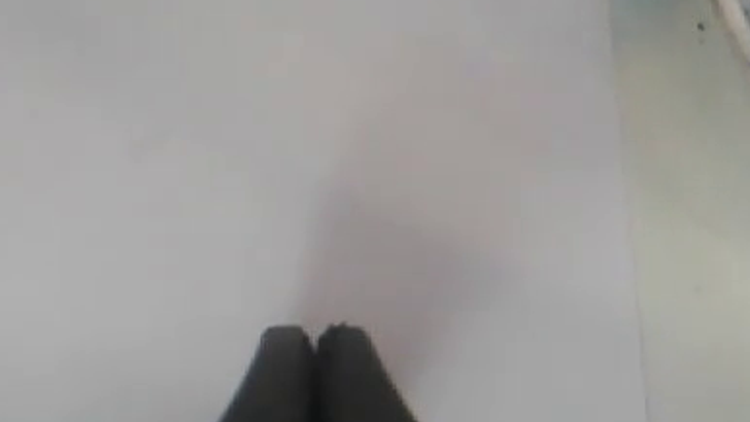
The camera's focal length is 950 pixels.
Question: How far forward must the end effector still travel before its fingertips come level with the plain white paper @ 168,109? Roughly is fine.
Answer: about 3 cm

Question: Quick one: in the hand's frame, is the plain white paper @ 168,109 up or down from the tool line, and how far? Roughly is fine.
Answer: up: 3 cm

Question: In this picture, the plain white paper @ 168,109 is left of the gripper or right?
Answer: left

